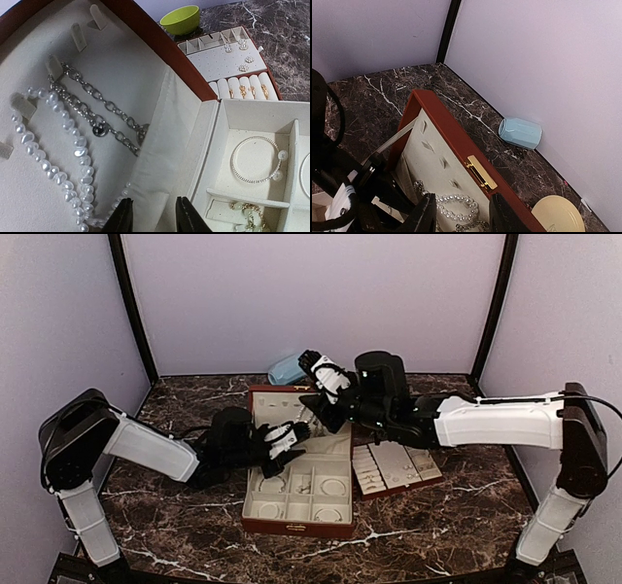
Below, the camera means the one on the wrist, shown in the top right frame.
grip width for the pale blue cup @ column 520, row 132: 7.6 centimetres
